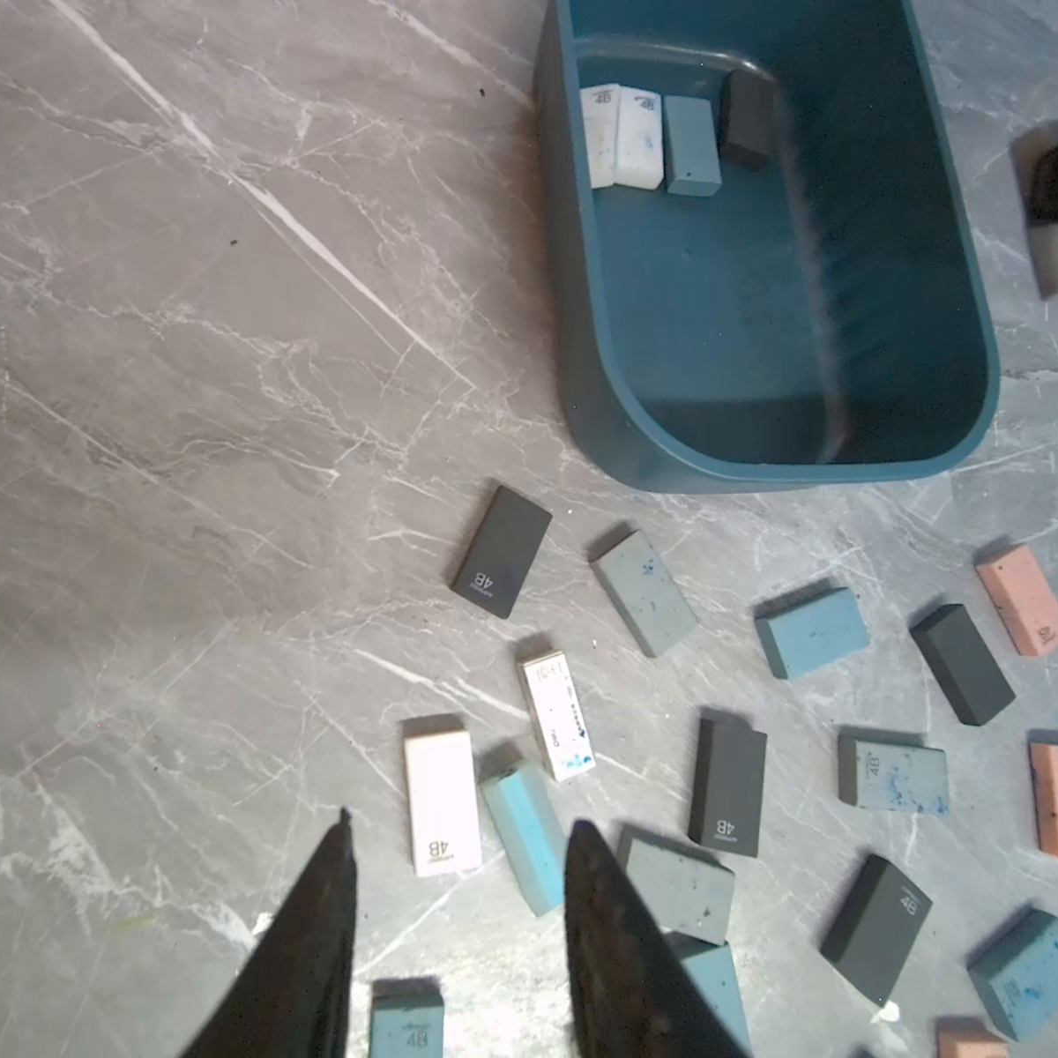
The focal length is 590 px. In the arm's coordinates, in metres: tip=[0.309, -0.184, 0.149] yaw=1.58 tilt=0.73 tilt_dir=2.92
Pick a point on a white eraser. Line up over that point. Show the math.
White eraser: at (440, 755)
Spot straight below the gripper: (393, 750)
Gap right in the picture ≈ 0.016 m
Gap up in the picture ≈ -0.001 m
Picture right, in the arm's axes = (cos(yaw), sin(yaw)) = (cos(1.58), sin(1.58)) = (-0.009, 1.000)
Picture up, in the arm's axes = (-sin(yaw), cos(yaw)) = (-1.000, -0.009)
Move = gap right · picture right + gap up · picture up = 0.016 · (-0.009, 1.000) + (-0.001) · (-1.000, -0.009) = (0.001, 0.016) m
Goal = tip + move = (0.309, -0.184) + (0.001, 0.016) = (0.310, -0.168) m
Distance to move = √(0.001² + 0.016²) = 0.016 m
Already lined up (within 0.02 m)? 0.016 < 0.02, so yes
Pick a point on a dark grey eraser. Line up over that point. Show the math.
Dark grey eraser: at (727, 743)
Spot straight below the gripper: (393, 750)
Gap right in the picture ≈ 0.132 m
Gap up in the picture ≈ 0.000 m
Picture right, in the arm's axes = (cos(yaw), sin(yaw)) = (cos(1.58), sin(1.58)) = (-0.009, 1.000)
Picture up, in the arm's axes = (-sin(yaw), cos(yaw)) = (-1.000, -0.009)
Move = gap right · picture right + gap up · picture up = 0.132 · (-0.009, 1.000) + 0.000 · (-1.000, -0.009) = (-0.001, 0.132) m
Goal = tip + move = (0.309, -0.184) + (-0.001, 0.132) = (0.308, -0.052) m
Distance to move = √((-0.001)² + 0.132²) = 0.132 m
Already lined up (within 0.02 m)? 0.132 ≥ 0.02, so no
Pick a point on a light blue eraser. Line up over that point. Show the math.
Light blue eraser: at (815, 633)
Spot straight below the gripper: (393, 750)
Gap right in the picture ≈ 0.177 m
Gap up in the picture ≈ 0.041 m
Picture right, in the arm's axes = (cos(yaw), sin(yaw)) = (cos(1.58), sin(1.58)) = (-0.009, 1.000)
Picture up, in the arm's axes = (-sin(yaw), cos(yaw)) = (-1.000, -0.009)
Move = gap right · picture right + gap up · picture up = 0.177 · (-0.009, 1.000) + 0.041 · (-1.000, -0.009) = (-0.043, 0.177) m
Goal = tip + move = (0.309, -0.184) + (-0.043, 0.177) = (0.266, -0.007) m
Distance to move = √((-0.043)² + 0.177²) = 0.182 m
Already lined up (within 0.02 m)? 0.182 ≥ 0.02, so no
